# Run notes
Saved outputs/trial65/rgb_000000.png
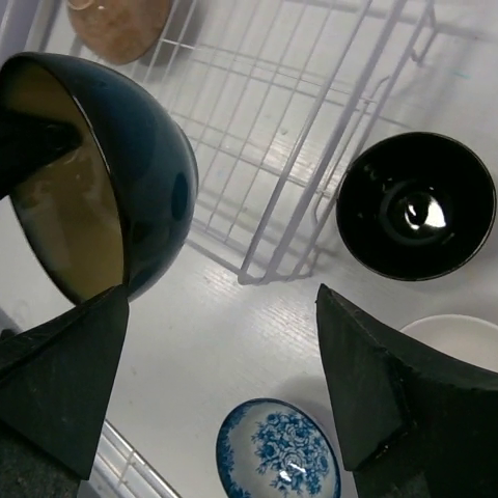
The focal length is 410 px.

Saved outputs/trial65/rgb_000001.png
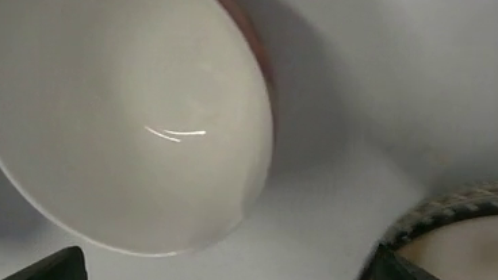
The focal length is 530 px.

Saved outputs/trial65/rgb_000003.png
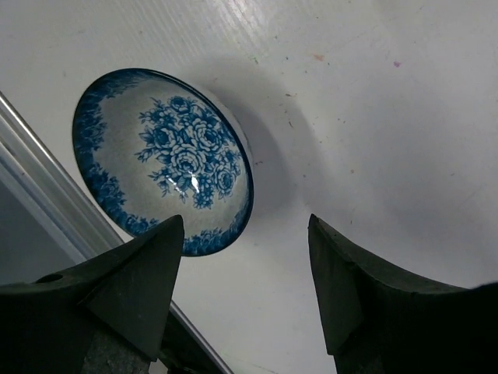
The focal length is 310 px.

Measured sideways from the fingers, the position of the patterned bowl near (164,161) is 6 centimeters to the left.
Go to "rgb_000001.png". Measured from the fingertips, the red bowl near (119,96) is 13 centimeters away.
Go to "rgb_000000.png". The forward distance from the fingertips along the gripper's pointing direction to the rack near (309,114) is 28 centimeters.
